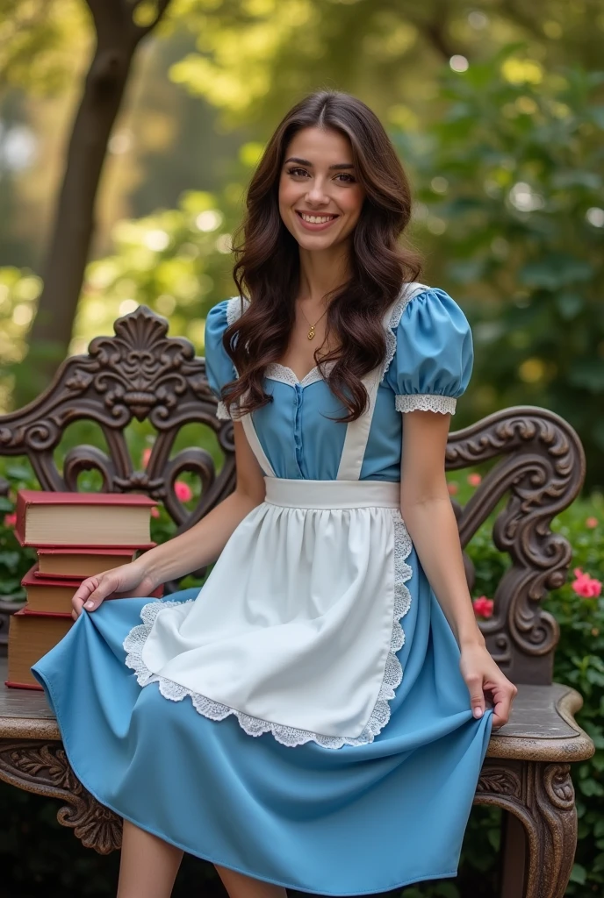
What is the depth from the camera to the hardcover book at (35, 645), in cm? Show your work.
Edge pixels: (24, 608), (24, 688)
True size parallel to the image plane ~ 18.1 cm
Apparent size = 688 - 608 = 80 px
Focal length ~ 1090 px
Distance from the camera = focal length * true size / apparent size = 1090 * 18.1 / 80 = 246.6 cm
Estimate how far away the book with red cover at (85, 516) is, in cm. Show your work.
Edge pixels: (17, 518), (150, 522)
True size parallel to the image plane ~ 30.3 cm
Apparent size = sqrt((150 - 17)**2 + (522 - 518)**2) = 133 px
Distance from the camera = focal length * true size / apparent size = 1090 * 30.3 / 133 = 248.3 cm
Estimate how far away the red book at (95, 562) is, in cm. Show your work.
Edge pixels: (36, 551), (155, 546)
True size parallel to the image plane ~ 26.8 cm
Apparent size = sqrt((155 - 36)**2 + (551 - 546)**2) = 119 px
Distance from the camera = focal length * true size / apparent size = 1090 * 26.8 / 119 = 245.5 cm
